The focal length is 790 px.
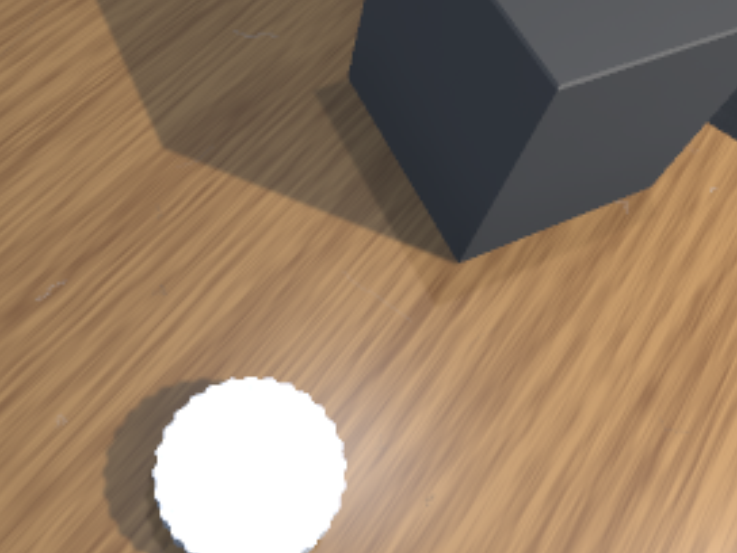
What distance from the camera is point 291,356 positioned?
23.2 centimetres

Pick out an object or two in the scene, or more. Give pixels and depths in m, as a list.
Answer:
- cap (250, 475): 0.203 m
- box (551, 28): 0.187 m

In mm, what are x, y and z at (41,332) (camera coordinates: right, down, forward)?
(-92, 15, 223)

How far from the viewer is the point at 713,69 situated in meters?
0.212

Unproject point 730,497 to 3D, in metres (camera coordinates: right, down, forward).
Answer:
(0.105, 0.064, 0.236)

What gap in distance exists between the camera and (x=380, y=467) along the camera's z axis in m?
0.223

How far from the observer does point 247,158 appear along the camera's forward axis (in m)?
0.260

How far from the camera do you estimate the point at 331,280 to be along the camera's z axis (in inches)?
9.67

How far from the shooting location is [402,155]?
0.264 m

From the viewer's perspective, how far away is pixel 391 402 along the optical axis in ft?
0.759

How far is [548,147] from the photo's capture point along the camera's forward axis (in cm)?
20.6
